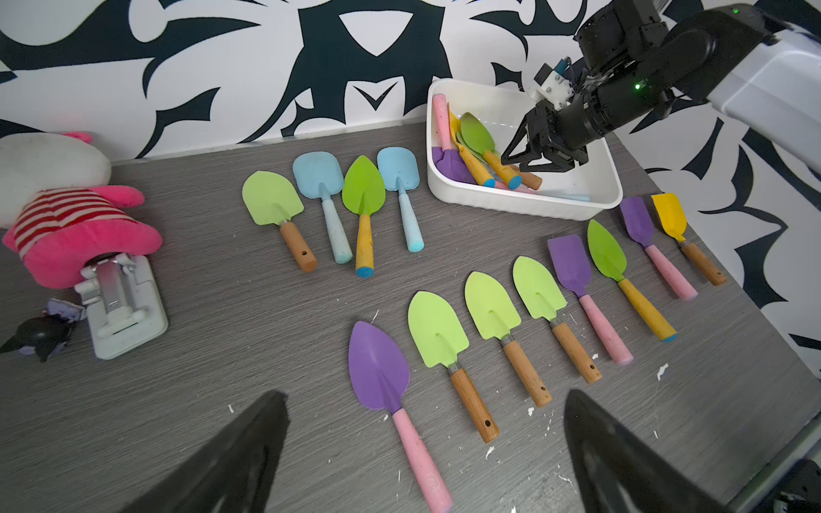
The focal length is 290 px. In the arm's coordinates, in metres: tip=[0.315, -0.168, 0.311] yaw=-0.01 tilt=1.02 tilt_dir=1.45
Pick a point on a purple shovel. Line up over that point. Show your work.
Purple shovel: at (377, 364)
Spot straight below the gripper: (377, 425)
Gap right in the picture ≈ -0.005 m
Gap up in the picture ≈ 0.062 m
Picture right, in the arm's axes = (cos(yaw), sin(yaw)) = (cos(-0.01), sin(-0.01)) = (1.000, -0.010)
Picture up, in the arm's axes = (-sin(yaw), cos(yaw)) = (0.010, 1.000)
Move = gap right × picture right + gap up × picture up = -0.005 × (1.000, -0.010) + 0.062 × (0.010, 1.000) = (-0.004, 0.062) m
New position = tip + move = (0.315, -0.168) + (-0.004, 0.062) = (0.311, -0.106) m
Distance to move = √((-0.004)² + 0.062²) = 0.062 m
Lined up to begin with (within 0.02 m)? 0.062 ≥ 0.02, so no
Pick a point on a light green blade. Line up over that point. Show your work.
Light green blade: at (434, 325)
Spot straight below the gripper: (377, 425)
Gap right in the picture ≈ 0.072 m
Gap up in the picture ≈ 0.115 m
Picture right, in the arm's axes = (cos(yaw), sin(yaw)) = (cos(-0.01), sin(-0.01)) = (1.000, -0.010)
Picture up, in the arm's axes = (-sin(yaw), cos(yaw)) = (0.010, 1.000)
Move = gap right × picture right + gap up × picture up = 0.072 × (1.000, -0.010) + 0.115 × (0.010, 1.000) = (0.073, 0.114) m
New position = tip + move = (0.315, -0.168) + (0.073, 0.114) = (0.388, -0.054) m
Distance to move = √(0.073² + 0.114²) = 0.135 m
Lined up to begin with (within 0.02 m)? 0.135 ≥ 0.02, so no
